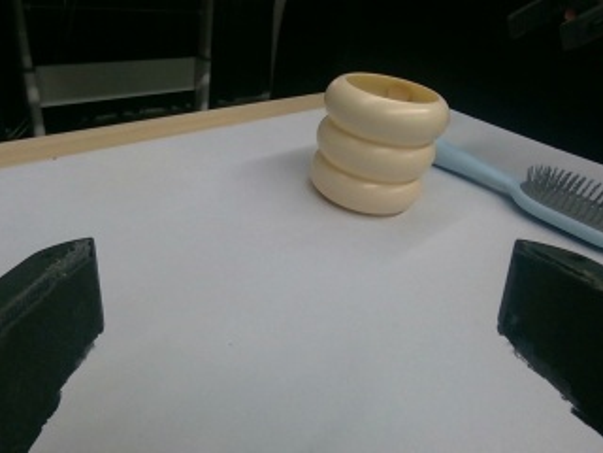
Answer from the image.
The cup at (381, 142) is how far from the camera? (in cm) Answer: Roughly 32.2 cm
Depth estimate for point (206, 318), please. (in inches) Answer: Roughly 9.2 in
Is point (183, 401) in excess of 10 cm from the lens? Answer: Yes
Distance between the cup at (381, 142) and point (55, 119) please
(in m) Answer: Roughly 1.617 m
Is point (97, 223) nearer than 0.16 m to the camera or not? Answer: No
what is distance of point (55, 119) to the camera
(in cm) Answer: Roughly 152.0 cm
